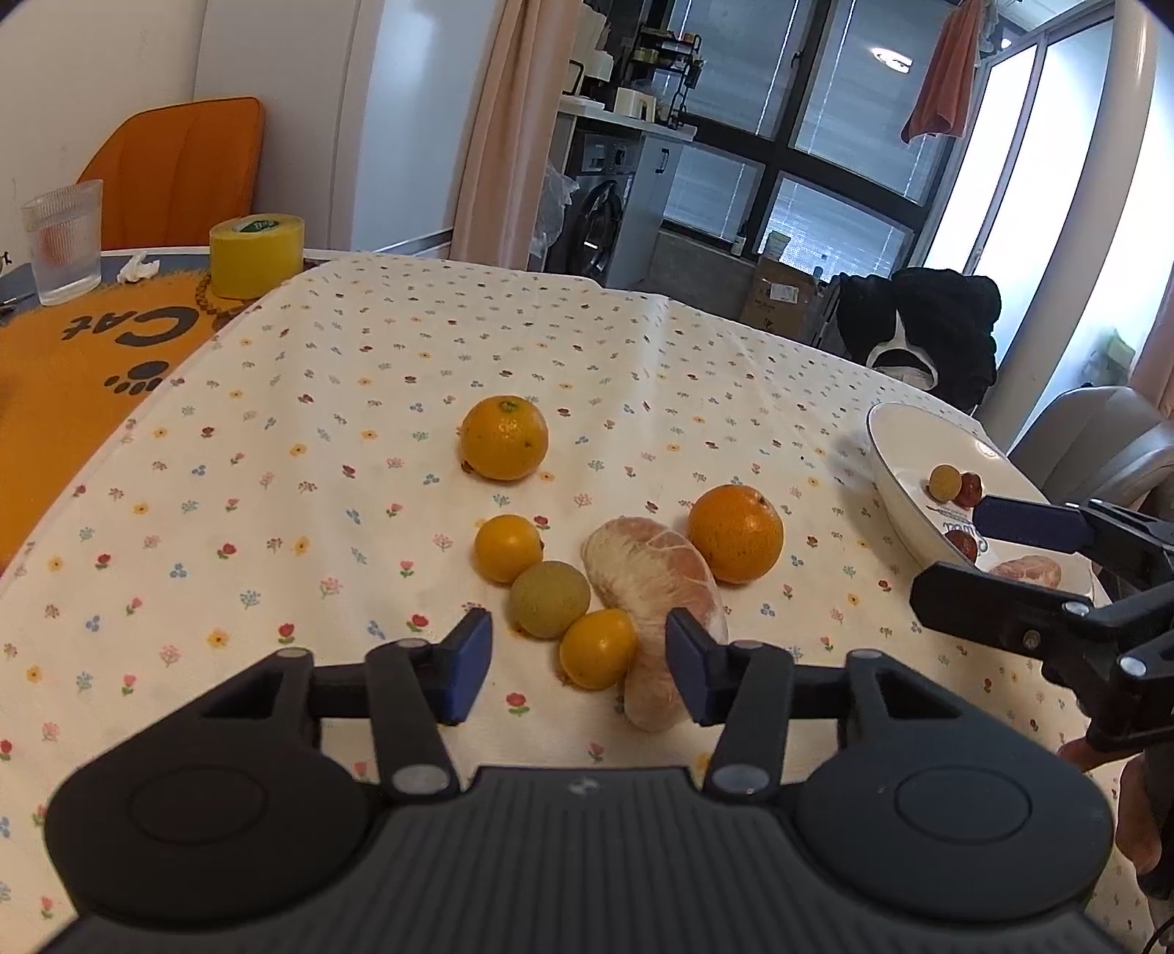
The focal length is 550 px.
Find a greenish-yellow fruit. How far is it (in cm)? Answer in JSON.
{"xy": [552, 594], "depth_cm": 17.8}
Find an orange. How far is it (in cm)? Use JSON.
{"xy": [735, 528], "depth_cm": 21.6}
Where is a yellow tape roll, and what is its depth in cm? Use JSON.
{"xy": [254, 253], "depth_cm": 32.4}
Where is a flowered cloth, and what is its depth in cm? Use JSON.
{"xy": [287, 492], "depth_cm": 19.5}
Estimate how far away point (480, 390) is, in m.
0.297
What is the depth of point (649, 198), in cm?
219.4
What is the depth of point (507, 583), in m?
0.200
